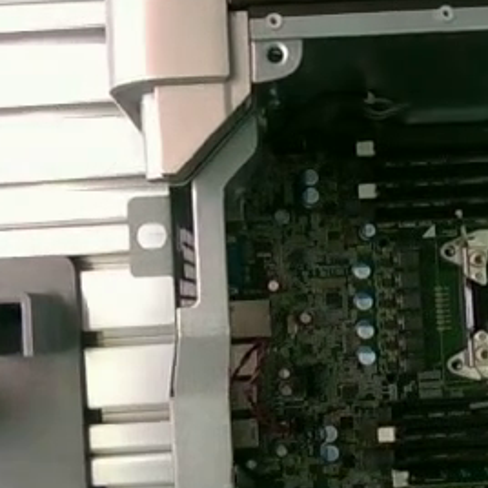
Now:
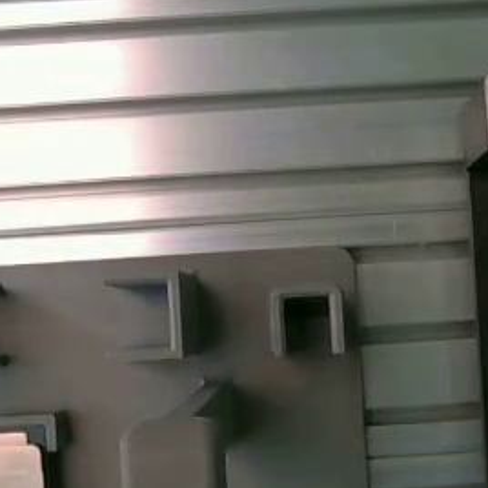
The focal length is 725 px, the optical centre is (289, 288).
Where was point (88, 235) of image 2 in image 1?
out of view
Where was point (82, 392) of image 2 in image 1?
out of view
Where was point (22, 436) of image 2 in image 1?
out of view
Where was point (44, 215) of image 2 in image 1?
out of view
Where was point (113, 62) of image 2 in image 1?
out of view
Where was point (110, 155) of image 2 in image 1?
out of view
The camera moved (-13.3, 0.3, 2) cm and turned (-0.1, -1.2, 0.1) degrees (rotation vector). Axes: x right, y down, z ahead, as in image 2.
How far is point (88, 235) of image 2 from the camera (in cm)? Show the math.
In image 1: out of view, so can't triangulate
Depth by eye ≈ 35.6 cm
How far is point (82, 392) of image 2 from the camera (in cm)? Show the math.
In image 1: out of view, so can't triangulate
Depth by eye ≈ 34.7 cm
